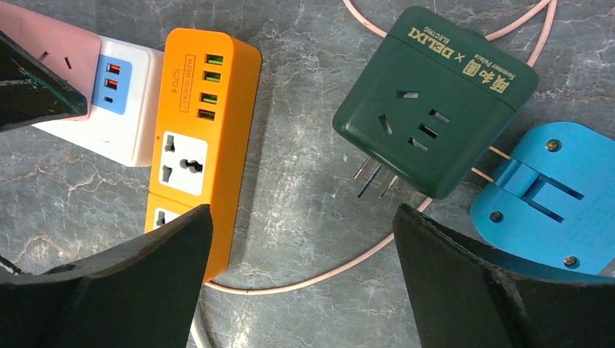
**Question:** Give the vector from the gripper fingertips to the green adapter in inches, in the camera frame with x right, y down, z forward.
**Answer:** (2.0, -1.9, -1.4)

**Question:** What is the vector from the point where the gripper's fingertips close together to the pink charger? Camera axes: x right, y down, z forward. Unit: inches.
**Answer:** (-5.8, -3.8, 1.5)

**Question:** Along the camera axes (x right, y down, z forward), how far is the orange power strip from the camera in each direction? Give signed values in inches.
**Answer:** (-2.1, -2.5, 7.0)

